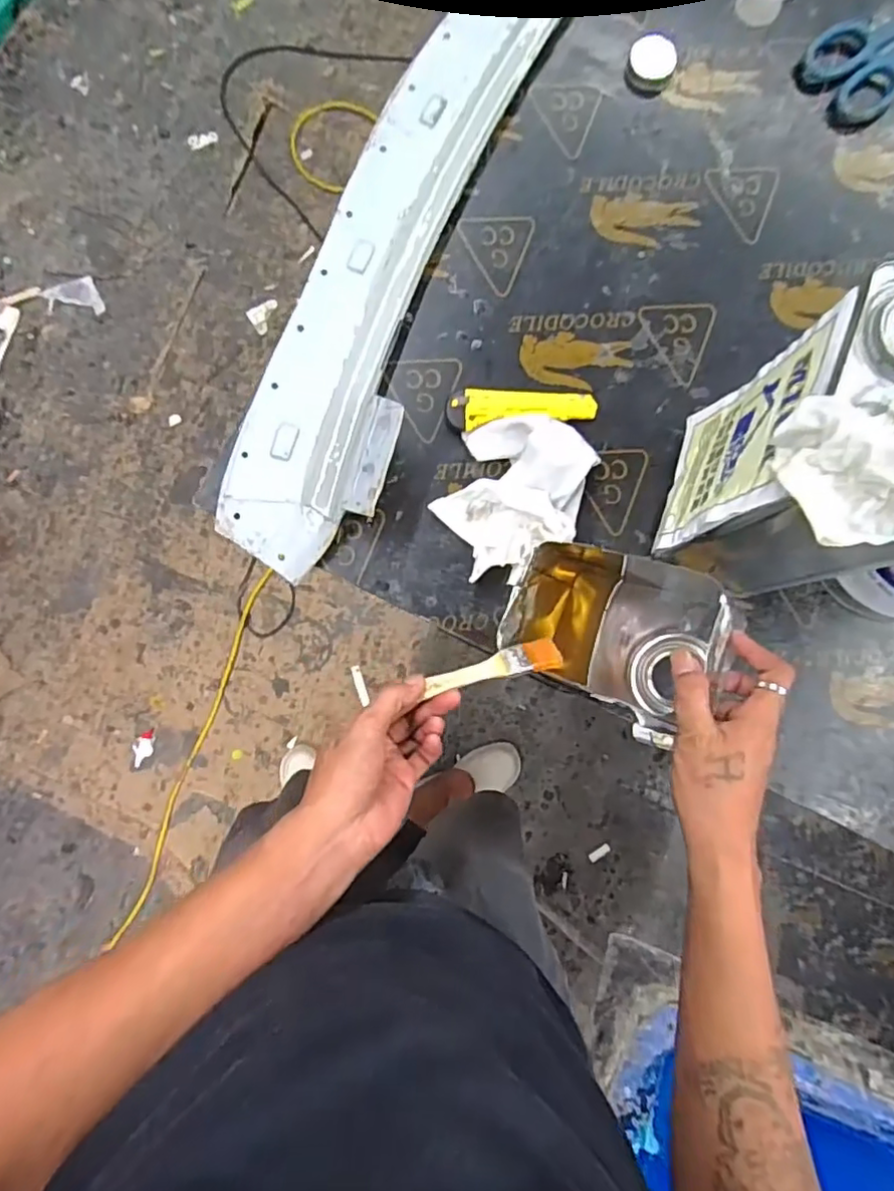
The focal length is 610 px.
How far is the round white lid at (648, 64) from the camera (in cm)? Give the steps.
Edge pixels: (651, 33), (651, 96)
True size parallel to the image plane ~ 6.5 cm
Size in pixels = 96 - 33 = 63 px
Depth = focal length * true size / size in pixels = 610 * 6.5 / 63 = 62.9 cm
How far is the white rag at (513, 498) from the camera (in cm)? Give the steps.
Edge pixels: (448, 528), (591, 446)
True size parallel to the image plane ~ 15.4 cm
Size in pixels = sqrt((591 - 448)**2 + (528 - 446)**2) = 165 px
Depth = focal length * true size / size in pixels = 610 * 15.4 / 165 = 56.9 cm
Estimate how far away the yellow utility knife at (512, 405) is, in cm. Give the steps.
Edge pixels: (445, 410), (597, 409)
True size parallel to the image plane ~ 14.6 cm
Size in pixels = sqrt((597 - 445)**2 + (410 - 409)**2) = 152 px
Depth = focal length * true size / size in pixels = 610 * 14.6 / 152 = 58.6 cm
